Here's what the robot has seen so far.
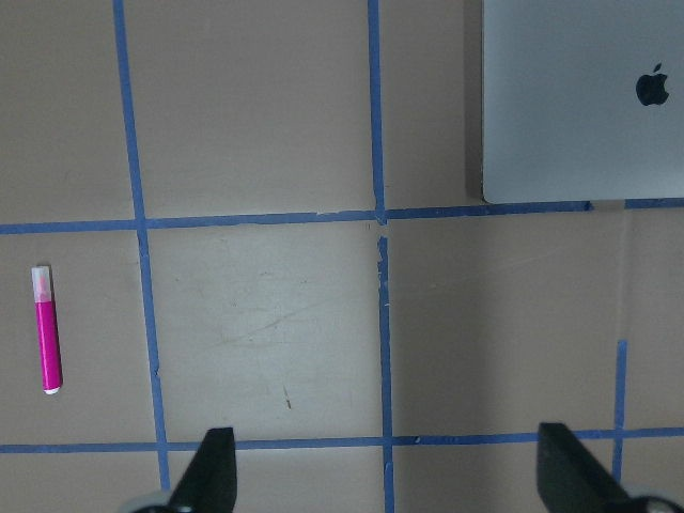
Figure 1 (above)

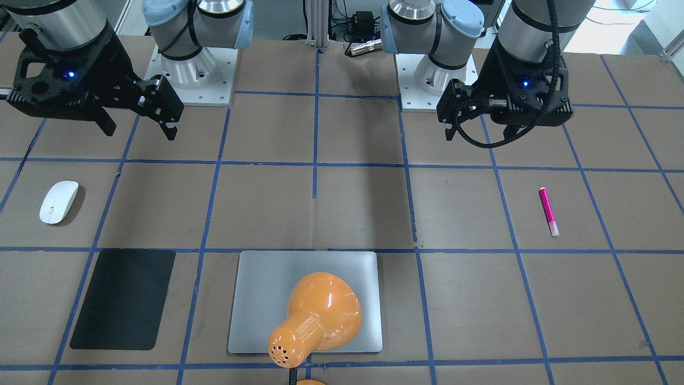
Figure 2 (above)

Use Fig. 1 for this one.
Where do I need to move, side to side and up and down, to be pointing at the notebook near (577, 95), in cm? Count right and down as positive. 20.1, -17.5
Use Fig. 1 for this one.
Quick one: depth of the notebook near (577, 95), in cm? 45.4
